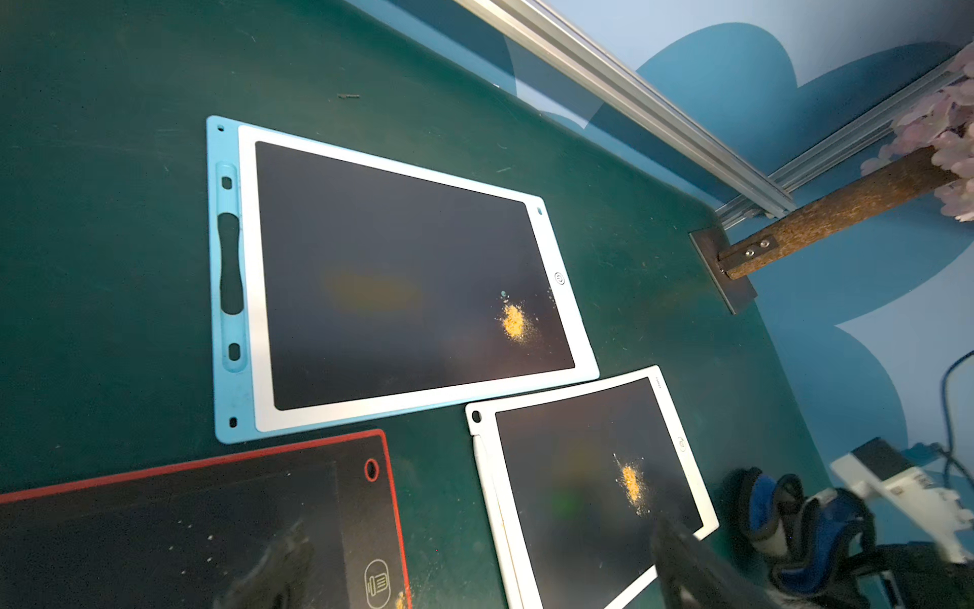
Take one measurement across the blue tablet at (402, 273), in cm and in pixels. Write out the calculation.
Real span ≈ 26.7 cm
Endpoints: (211, 279), (564, 268)
Span in pixels = sqrt((564 - 211)^2 + (279 - 268)^2) = 353 px
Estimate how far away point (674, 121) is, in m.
0.42
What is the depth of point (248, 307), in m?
0.18
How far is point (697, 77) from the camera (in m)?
0.45
